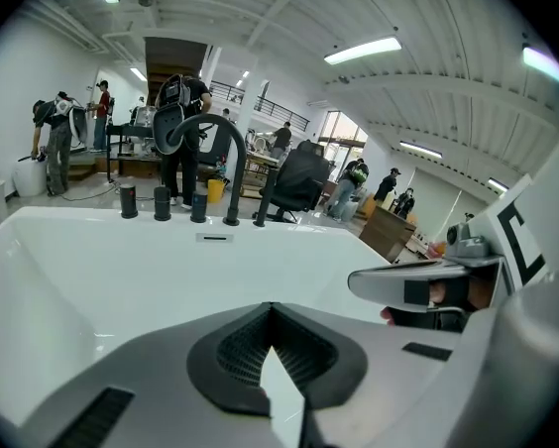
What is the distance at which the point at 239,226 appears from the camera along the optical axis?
0.455m

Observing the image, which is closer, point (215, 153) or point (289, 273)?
point (289, 273)

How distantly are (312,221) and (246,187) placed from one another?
52.26 inches

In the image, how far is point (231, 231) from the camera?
0.435 meters

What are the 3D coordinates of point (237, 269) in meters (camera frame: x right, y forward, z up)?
(-0.145, 0.492, -0.157)

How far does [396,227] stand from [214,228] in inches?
77.32

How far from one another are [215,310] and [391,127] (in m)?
5.085

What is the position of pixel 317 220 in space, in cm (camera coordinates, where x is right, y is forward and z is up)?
(73.7, 286.4, 7.0)

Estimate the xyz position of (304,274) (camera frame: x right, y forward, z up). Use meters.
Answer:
(0.121, 0.683, -0.236)

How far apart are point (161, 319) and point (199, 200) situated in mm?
476

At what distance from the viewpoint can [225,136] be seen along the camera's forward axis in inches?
108.55

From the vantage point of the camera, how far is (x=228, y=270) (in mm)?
475

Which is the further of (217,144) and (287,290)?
(217,144)

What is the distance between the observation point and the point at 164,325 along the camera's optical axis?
1.344ft

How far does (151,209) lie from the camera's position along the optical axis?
4.289ft

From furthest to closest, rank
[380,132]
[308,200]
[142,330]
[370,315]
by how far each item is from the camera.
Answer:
[380,132] > [308,200] > [370,315] > [142,330]

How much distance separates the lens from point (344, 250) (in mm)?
766

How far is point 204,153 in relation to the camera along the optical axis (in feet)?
8.950

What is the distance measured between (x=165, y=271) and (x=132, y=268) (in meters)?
0.099

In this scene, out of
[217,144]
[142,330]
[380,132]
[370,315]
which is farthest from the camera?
[380,132]

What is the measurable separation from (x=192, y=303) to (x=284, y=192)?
1575mm

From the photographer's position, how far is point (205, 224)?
0.398 meters

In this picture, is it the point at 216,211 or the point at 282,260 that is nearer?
the point at 282,260
